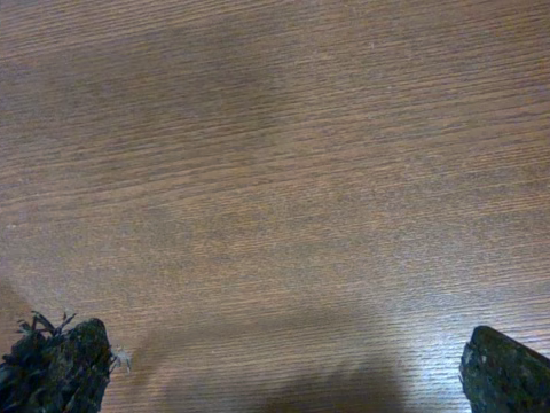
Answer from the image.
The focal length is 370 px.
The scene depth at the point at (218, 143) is 0.223 m.
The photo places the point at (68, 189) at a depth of 0.235 m.
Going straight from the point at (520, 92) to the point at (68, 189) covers 0.273 m.
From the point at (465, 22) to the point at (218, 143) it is 0.158 m.
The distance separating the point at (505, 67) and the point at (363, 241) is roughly 0.127 m.
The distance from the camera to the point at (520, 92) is 0.201 m.
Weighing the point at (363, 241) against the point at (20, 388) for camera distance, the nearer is the point at (20, 388).
